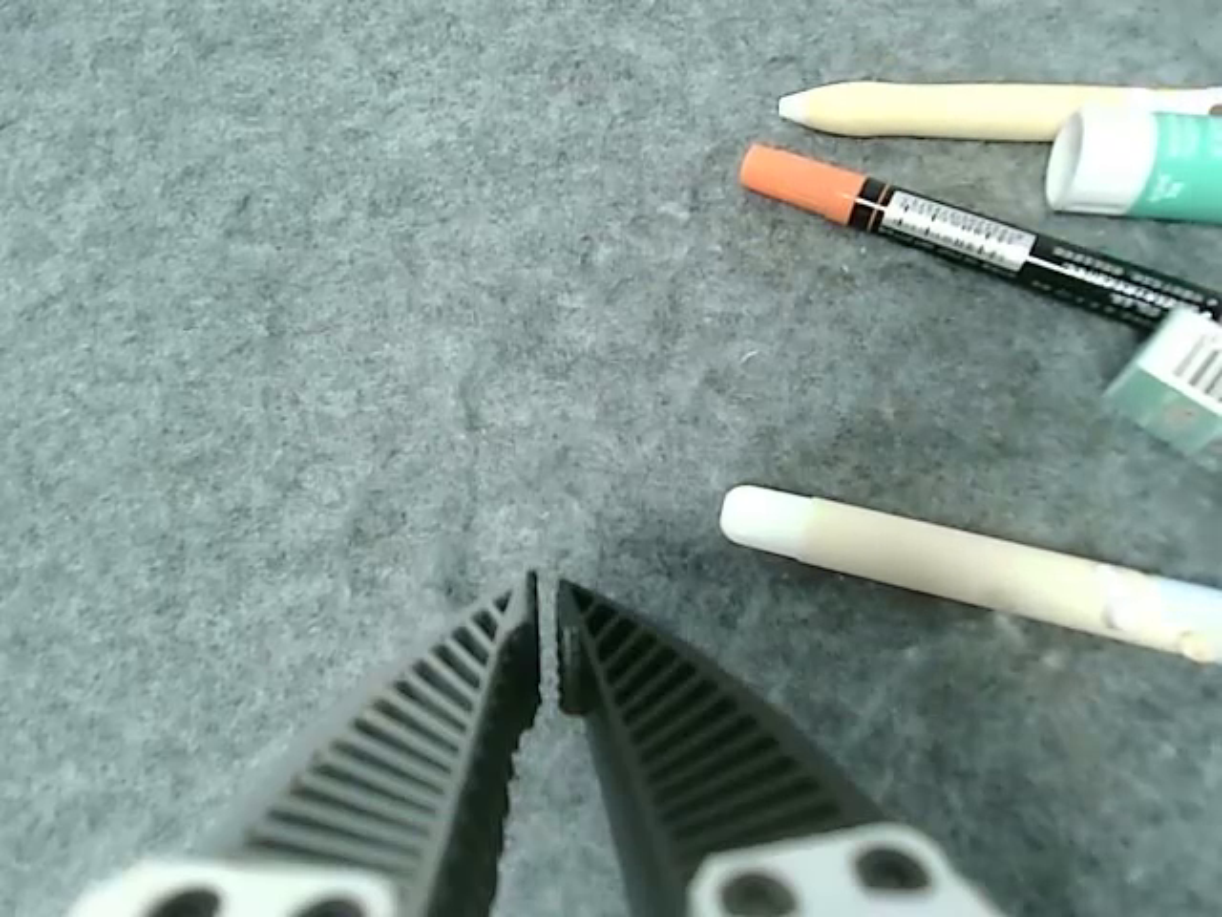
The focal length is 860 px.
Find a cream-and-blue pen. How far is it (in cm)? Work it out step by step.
Location: (1173, 616)
Opposite edges: (966, 602), (983, 535)
Apparent size = √((983 - 966)² + (602 - 535)²) = 69 px
Real size ≈ 1.2 cm
Depth = focal length · real size / apparent size = 860 · 1.2 / 69 = 15.0 cm
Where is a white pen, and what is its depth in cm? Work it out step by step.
Location: (860, 109)
Opposite edges: (1000, 84), (1000, 138)
Apparent size = 138 - 84 = 54 px
Real size ≈ 1.2 cm
Depth = focal length · real size / apparent size = 860 · 1.2 / 54 = 19.1 cm
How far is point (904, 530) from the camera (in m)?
0.152
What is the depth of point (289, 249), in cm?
20.0
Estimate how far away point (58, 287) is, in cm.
20.4
